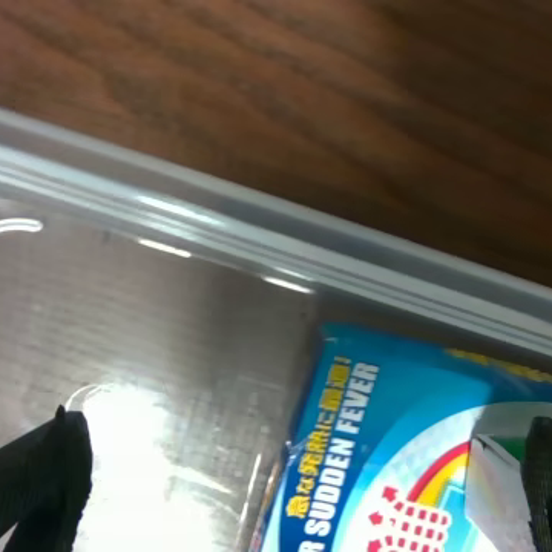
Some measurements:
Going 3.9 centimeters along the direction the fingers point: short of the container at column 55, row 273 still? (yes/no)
yes

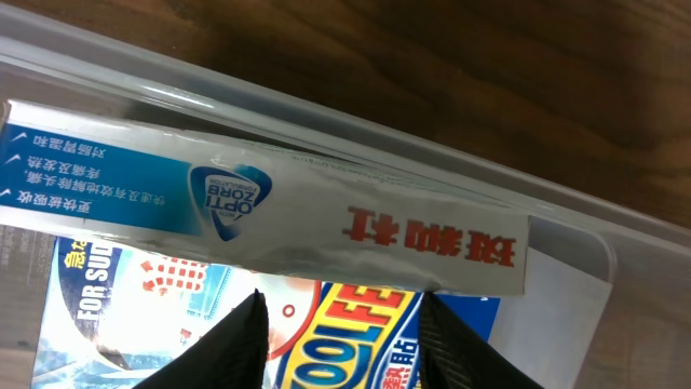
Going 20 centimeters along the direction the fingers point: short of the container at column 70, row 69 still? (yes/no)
no

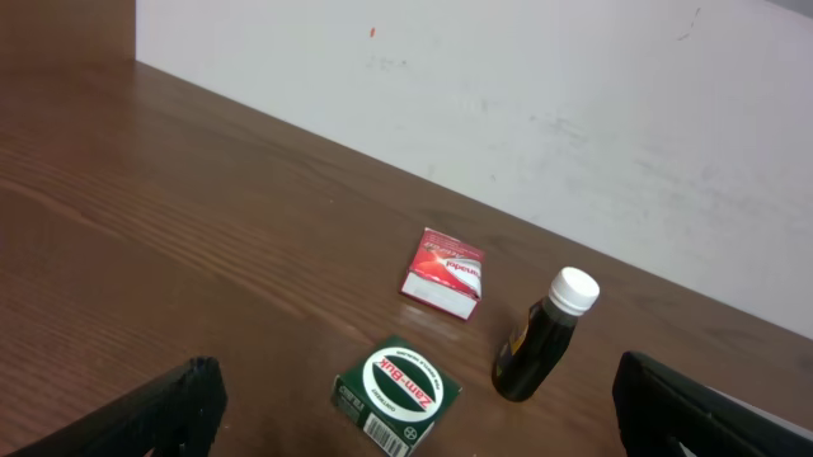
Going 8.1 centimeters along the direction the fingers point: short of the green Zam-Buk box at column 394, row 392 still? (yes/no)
yes

